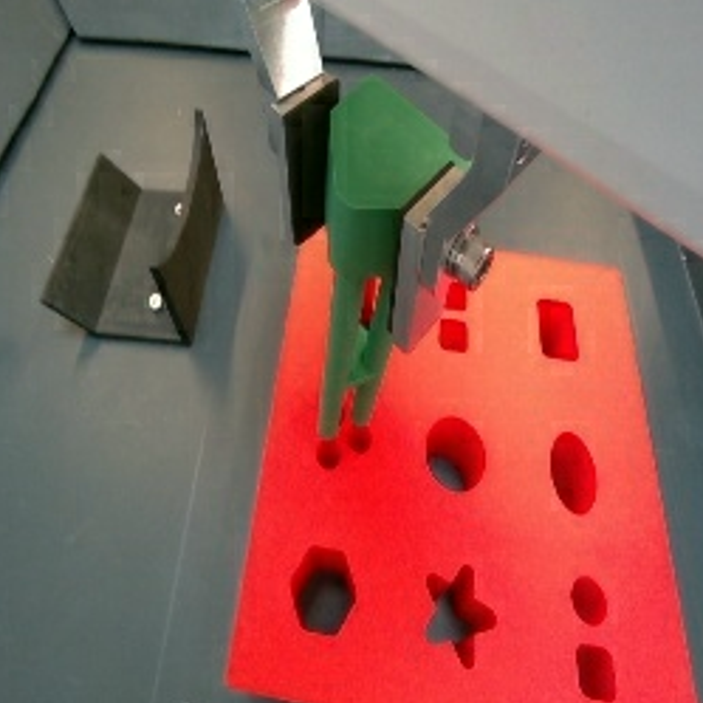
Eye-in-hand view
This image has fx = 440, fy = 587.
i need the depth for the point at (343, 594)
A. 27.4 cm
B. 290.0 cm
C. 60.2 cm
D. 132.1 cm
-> A. 27.4 cm
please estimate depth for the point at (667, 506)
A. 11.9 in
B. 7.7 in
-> A. 11.9 in
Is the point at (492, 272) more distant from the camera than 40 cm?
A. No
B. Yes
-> A. No
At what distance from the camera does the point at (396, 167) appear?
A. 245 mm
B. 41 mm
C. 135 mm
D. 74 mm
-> C. 135 mm
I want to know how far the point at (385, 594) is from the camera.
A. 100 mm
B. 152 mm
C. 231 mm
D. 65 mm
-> C. 231 mm
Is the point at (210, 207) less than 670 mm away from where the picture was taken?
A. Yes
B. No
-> A. Yes
